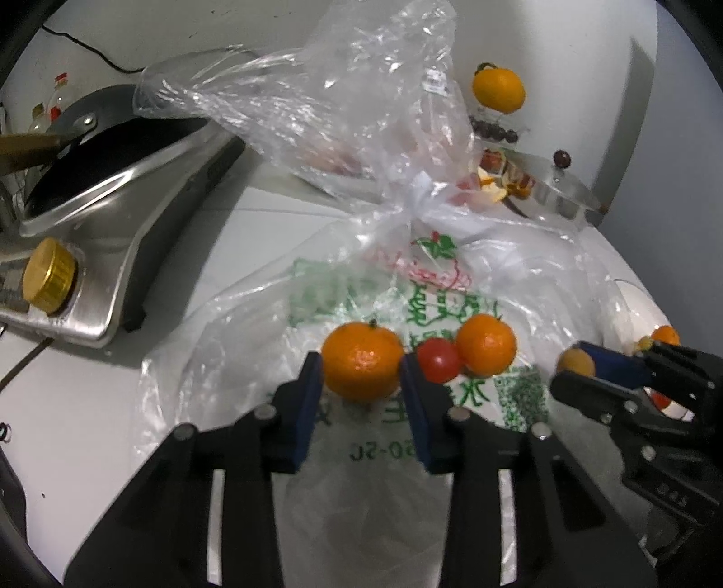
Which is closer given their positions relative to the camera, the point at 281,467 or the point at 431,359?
the point at 281,467

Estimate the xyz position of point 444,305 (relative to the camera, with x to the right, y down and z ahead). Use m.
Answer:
(0.065, 0.010, 0.202)

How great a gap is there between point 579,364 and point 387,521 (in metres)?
0.13

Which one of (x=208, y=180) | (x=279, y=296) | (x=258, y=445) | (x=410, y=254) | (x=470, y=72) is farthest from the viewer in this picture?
(x=470, y=72)

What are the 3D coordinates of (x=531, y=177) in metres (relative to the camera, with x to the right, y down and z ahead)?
(0.220, -0.147, 0.281)

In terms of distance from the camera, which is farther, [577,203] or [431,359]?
[577,203]

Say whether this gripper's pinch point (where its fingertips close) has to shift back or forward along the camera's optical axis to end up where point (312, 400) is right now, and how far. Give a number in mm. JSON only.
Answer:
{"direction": "back", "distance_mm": 38}

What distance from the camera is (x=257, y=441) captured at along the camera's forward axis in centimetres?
6.4

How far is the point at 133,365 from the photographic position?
13.7 cm

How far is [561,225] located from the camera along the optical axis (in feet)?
0.95

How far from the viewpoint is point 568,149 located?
518 millimetres

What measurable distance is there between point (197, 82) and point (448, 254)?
1.180 feet

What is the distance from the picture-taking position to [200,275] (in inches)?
7.85

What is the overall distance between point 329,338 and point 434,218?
113 mm

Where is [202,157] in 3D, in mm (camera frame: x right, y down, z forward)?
(-129, -111, 182)

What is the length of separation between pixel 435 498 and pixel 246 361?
0.13m

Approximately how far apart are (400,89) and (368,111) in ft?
0.13

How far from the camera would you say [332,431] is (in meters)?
0.13

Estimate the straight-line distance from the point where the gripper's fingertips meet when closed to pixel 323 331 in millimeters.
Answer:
48

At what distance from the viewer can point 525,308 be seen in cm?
19.4

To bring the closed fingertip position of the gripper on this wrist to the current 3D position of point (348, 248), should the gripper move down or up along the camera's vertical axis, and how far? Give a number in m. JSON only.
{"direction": "up", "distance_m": 0.064}

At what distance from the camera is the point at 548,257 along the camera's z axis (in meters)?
0.17

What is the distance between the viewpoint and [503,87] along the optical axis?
31.5cm

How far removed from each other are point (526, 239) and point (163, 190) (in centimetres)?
25.7

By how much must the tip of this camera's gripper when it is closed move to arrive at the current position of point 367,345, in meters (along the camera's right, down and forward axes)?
(0.004, -0.011, -0.008)

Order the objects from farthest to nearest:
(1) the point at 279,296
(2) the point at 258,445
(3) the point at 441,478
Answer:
1. (1) the point at 279,296
2. (3) the point at 441,478
3. (2) the point at 258,445

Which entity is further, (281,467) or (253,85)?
(253,85)
